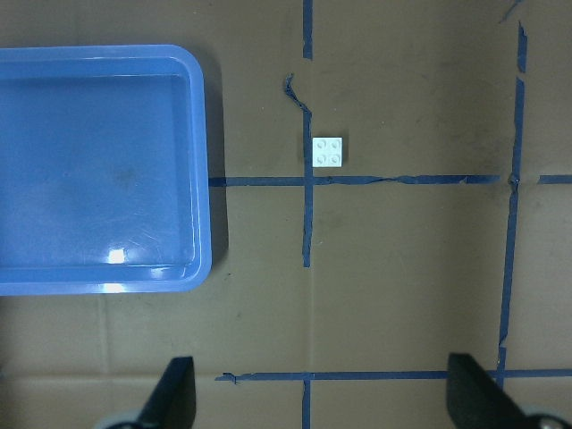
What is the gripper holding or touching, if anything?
Nothing, it looks empty
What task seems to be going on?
Probably picking up or placing a toy brick
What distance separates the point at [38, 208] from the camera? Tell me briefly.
I'd say 479 millimetres.
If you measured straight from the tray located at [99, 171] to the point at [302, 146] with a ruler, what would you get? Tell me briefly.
Approximately 234 millimetres.
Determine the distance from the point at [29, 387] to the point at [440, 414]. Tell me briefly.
approx 515 millimetres
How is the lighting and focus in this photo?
The photo is evenly lit and mostly in focus, with some bright glare spots at the left.
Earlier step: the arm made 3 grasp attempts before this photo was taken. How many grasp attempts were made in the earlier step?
3 grasp attempts
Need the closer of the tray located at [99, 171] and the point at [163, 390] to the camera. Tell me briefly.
Looks like the point at [163, 390].
